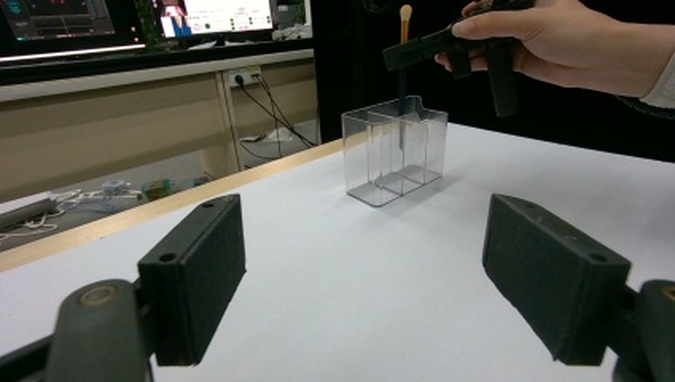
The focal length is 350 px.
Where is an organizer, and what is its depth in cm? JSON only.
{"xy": [414, 156], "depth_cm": 40.9}
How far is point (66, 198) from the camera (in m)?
1.903
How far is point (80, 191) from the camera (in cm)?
197.3
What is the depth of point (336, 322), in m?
0.252
